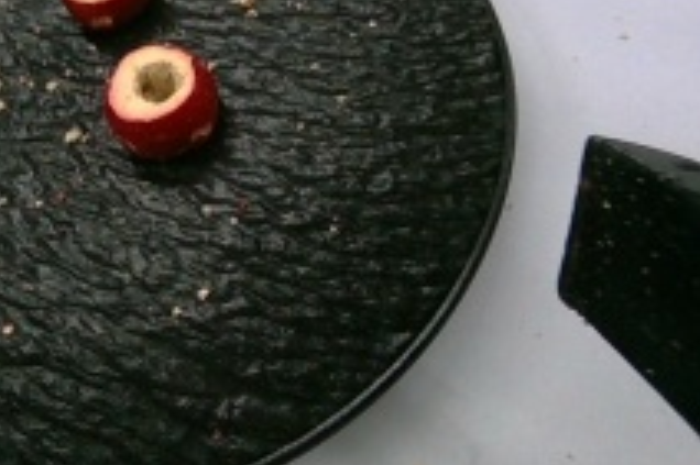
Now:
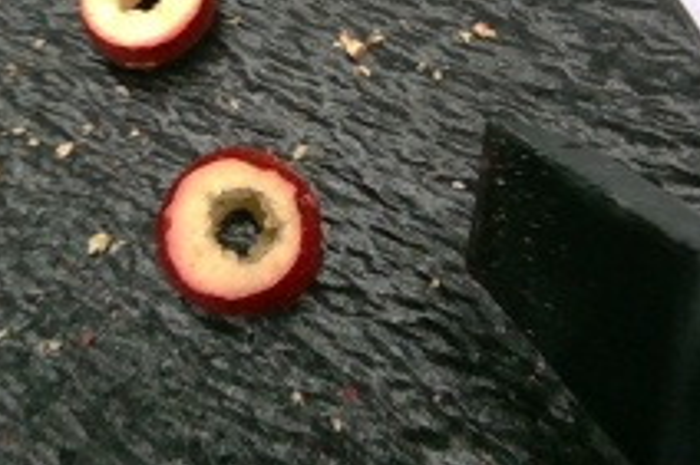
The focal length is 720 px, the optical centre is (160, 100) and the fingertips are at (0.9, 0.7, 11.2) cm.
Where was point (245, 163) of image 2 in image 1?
[159, 48]
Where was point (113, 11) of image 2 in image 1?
out of view
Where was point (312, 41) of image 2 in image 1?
[218, 2]
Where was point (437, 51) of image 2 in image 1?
out of view
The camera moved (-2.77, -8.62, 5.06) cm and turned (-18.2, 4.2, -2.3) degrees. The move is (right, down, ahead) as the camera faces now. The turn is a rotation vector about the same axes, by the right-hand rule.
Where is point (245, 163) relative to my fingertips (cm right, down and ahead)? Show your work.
Match in image 1: (159, 48)
Lens distortion: small
With the camera's turn undone = (159, 48) rotated by (18.2, -4.2, 2.3) degrees = (111, -197)
Shift in y = -197 - 163 = -360 px
Pixels from centre = -197 - 100 = -297 px
Depth = (focal length * move down - pixels from centre * move ahead) / shift = (720 * (-8.62) - (-297) * 5.06) / (-360) = (-6206.4 - (-1502.82)) / (-360) = -4703.58 / (-360) = 13.1 cm
Right of the camera = (x - centre x) * depth / focal length = (245 - 160) * 13.1 / 720 = 1.5 cm
Down from the camera = (y - centre y) * depth / focal length = (163 - 100) * 13.1 / 720 = 1.1 cm
From the fingertips = (right, down, depth) - fingertips = (1.5, 1.1, 13.1) - (0.9, 0.7, 11.2) = (0.6, 0.4, 1.9) cm
Between the fingers? no
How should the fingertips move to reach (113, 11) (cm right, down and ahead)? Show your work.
Match in image 1: out of view, so can't triangulate
Estimated depth ≈ 14.7 cm
Right of the camera = (x - centre x) * depth / focal length = (113 - 160) * 14.7 / 720 = -1.0 cm
Down from the camera = (y - centre y) * depth / focal length = (11 - 100) * 14.7 / 720 = -1.8 cm
From the fingertips = (right, down, depth) - fingertips = (-1.0, -1.8, 14.7) - (0.9, 0.7, 11.2) = (-1.9, -2.5, 3.5) cm
Between the fingers? no
